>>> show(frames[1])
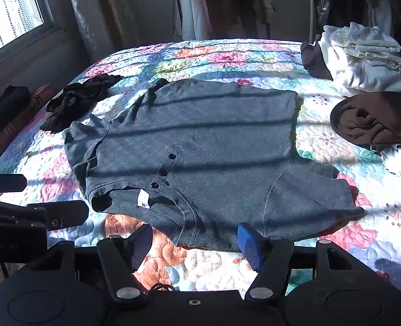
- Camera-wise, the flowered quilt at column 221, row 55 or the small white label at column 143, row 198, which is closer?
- the small white label
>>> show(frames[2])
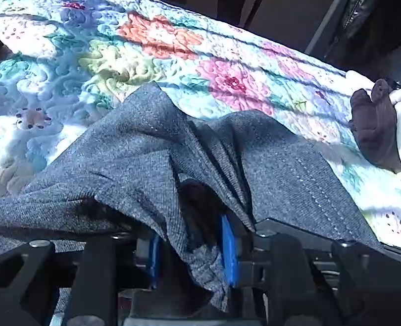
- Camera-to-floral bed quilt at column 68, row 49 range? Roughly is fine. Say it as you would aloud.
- fifty-four centimetres
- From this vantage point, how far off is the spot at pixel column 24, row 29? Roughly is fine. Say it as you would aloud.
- fifty-two centimetres
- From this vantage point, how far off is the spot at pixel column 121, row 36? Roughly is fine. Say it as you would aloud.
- sixty-three centimetres
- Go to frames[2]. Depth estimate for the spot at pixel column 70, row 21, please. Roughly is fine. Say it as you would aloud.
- fifty-nine centimetres
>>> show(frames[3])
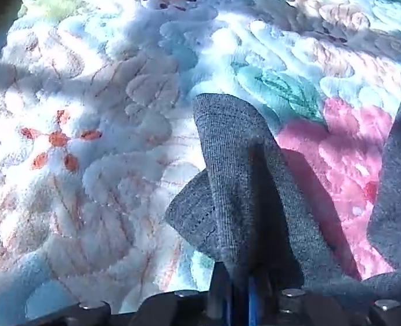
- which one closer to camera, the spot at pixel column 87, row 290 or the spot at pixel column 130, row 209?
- the spot at pixel column 87, row 290
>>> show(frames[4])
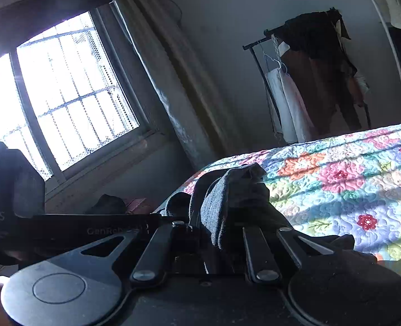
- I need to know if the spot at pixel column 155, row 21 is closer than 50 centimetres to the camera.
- no
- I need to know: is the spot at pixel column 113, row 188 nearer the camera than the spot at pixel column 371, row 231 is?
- no
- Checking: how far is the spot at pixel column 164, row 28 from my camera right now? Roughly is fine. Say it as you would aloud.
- one hundred eighteen centimetres
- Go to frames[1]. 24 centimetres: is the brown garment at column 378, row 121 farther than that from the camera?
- yes
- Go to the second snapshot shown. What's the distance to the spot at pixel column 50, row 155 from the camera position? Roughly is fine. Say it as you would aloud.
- thirty-nine centimetres
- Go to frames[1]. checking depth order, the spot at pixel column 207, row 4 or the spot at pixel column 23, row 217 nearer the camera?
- the spot at pixel column 23, row 217
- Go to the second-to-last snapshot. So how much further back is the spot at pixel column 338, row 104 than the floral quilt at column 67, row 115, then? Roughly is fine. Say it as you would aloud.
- seven centimetres
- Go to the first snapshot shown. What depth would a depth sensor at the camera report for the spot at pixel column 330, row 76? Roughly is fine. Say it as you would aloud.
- fifty-nine centimetres
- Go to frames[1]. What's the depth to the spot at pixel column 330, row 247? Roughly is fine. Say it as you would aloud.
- eight centimetres
